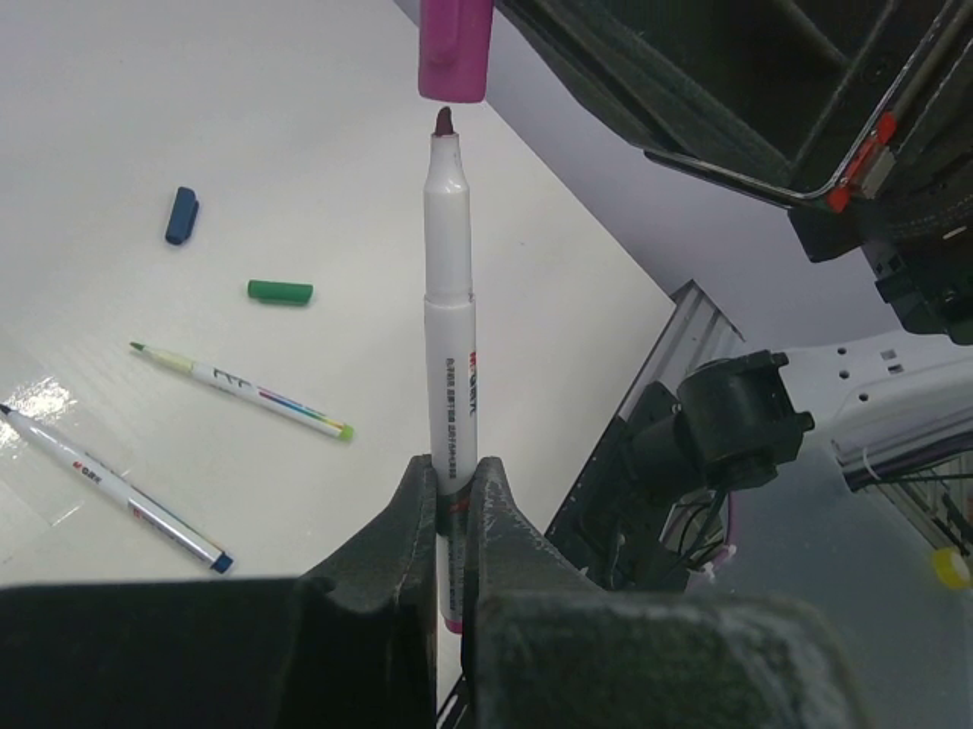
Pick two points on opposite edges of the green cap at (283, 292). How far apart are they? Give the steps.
Actual size ≈ 4.1 cm
Edge pixels: (247, 289), (311, 295)
Size in pixels = sqrt((311 - 247)^2 + (295 - 289)^2) = 64 px
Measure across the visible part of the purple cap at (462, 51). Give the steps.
Actual size ≈ 1.0 cm
Edge pixels: (420, 51), (488, 51)
Size in pixels = 488 - 420 = 68 px
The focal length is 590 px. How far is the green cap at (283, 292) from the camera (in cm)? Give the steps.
Depth = focal length * actual size / size in pixels = 590 * 4.1 / 64 = 37.8 cm
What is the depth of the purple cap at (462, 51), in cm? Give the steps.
Depth = focal length * actual size / size in pixels = 590 * 1.0 / 68 = 8.7 cm
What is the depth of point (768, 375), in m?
0.404
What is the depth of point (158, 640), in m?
0.031
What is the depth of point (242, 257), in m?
0.399
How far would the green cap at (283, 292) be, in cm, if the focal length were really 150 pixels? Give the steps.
Depth = focal length * actual size / size in pixels = 150 * 4.1 / 64 = 9.6 cm
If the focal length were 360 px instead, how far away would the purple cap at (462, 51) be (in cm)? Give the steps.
Depth = focal length * actual size / size in pixels = 360 * 1.0 / 68 = 5.3 cm
